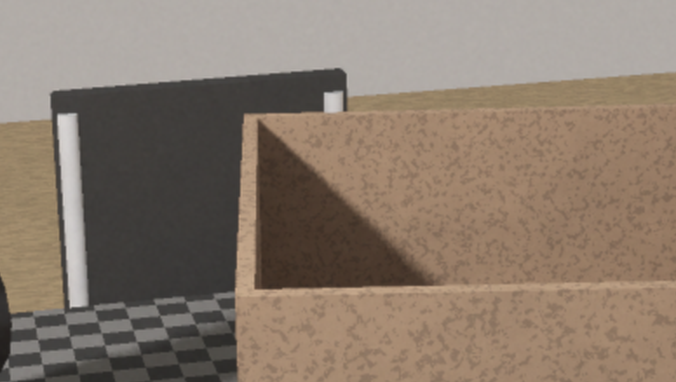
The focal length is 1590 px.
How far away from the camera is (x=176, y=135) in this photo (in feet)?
7.274

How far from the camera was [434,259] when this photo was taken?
0.965m

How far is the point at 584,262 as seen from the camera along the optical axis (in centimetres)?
97.0

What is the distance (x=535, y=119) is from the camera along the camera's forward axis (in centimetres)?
94.2

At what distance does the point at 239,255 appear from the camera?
703mm
